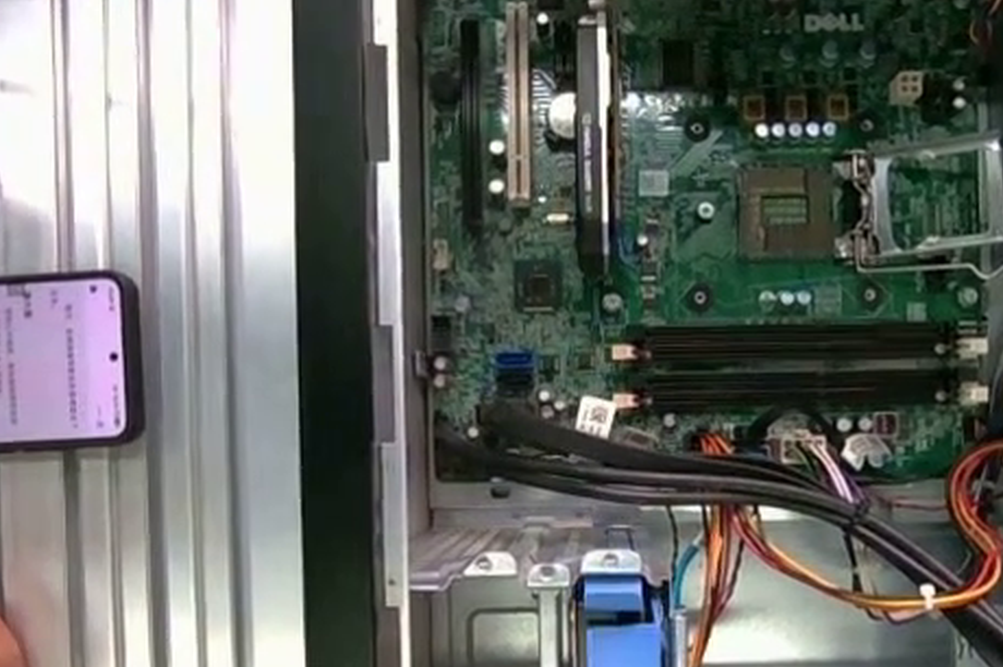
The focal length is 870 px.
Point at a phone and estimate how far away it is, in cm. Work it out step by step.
Position in the image: (3, 362)
Edge pixels: (9, 277), (17, 449)
Span in pixels = sqrt((17 - 9)^2 + (449 - 277)^2) = 172 px
Physical span: about 7.9 cm
Distance from the camera = focal length * physical span / span in pixels = 870 * 7.9 / 172 = 40.0 cm
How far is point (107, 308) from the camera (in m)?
0.387
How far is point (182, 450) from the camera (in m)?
0.402
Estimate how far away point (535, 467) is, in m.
0.318
